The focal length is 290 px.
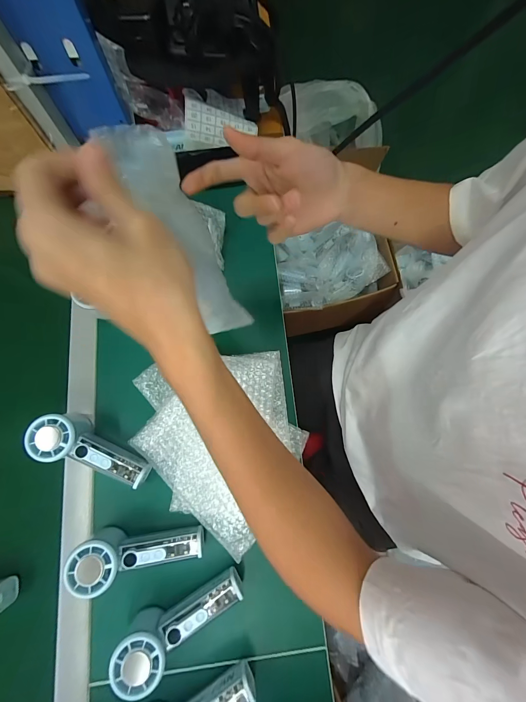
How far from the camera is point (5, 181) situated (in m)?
0.47

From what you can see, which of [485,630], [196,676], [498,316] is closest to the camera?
[485,630]

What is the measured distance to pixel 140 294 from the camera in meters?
0.15

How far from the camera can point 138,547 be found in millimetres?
356

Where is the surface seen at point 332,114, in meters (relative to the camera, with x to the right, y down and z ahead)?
(0.251, -0.848, 1.036)

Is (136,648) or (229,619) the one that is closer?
(136,648)

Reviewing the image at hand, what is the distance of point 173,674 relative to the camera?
1.172ft

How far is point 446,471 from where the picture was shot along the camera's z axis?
232 millimetres

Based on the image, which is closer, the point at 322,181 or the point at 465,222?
the point at 322,181

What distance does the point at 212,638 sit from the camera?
378 mm

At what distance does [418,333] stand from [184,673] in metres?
0.50

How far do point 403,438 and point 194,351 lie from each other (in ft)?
0.82

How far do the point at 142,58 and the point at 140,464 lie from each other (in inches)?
23.25

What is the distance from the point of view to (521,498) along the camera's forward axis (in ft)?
0.55

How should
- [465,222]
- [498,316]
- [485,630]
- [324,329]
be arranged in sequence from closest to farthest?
[485,630]
[498,316]
[465,222]
[324,329]

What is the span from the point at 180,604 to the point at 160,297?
0.40m

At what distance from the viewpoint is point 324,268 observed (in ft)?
3.02

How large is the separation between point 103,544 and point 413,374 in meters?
0.40

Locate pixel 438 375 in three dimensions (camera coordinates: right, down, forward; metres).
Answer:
(0.158, 0.022, 0.259)

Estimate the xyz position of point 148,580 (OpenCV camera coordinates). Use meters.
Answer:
(-0.157, 0.316, 0.398)

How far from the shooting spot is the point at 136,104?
17.60 inches

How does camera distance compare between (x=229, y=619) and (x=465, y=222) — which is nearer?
(x=465, y=222)

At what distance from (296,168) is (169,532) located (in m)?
0.45
